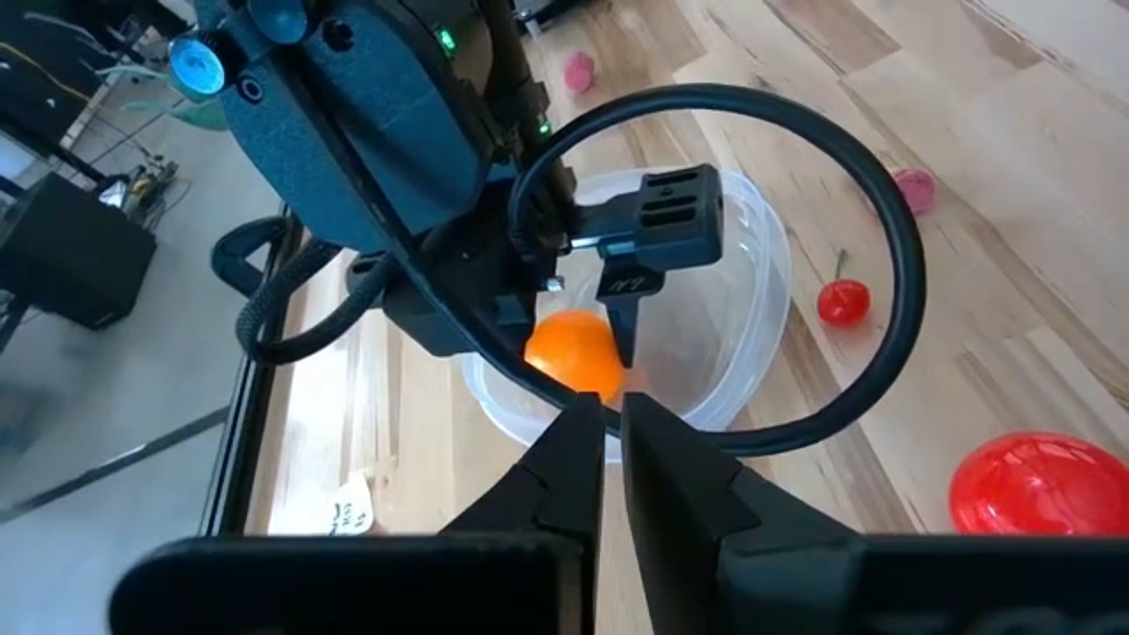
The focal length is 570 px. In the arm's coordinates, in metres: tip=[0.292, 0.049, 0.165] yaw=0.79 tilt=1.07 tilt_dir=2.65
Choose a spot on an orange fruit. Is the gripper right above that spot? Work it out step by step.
Orange fruit: pixel (574, 353)
Spot straight below the gripper: (791, 595)
Gap right in the picture ≈ -0.062 m
Gap up in the picture ≈ 0.097 m
Picture right, in the arm's axes = (cos(yaw), sin(yaw)) = (cos(0.79), sin(0.79)) = (0.704, 0.710)
Picture up, in the arm's axes = (-sin(yaw), cos(yaw)) = (-0.710, 0.704)
Move = gap right · picture right + gap up · picture up = -0.062 · (0.704, 0.710) + 0.097 · (-0.710, 0.704) = (-0.113, 0.024) m
New position = tip + move = (0.292, 0.049) + (-0.113, 0.024) = (0.179, 0.073) m
Distance to move = √((-0.113)² + 0.024²) = 0.116 m
Lined up (within 0.02 m)? 0.116 ≥ 0.02, so no
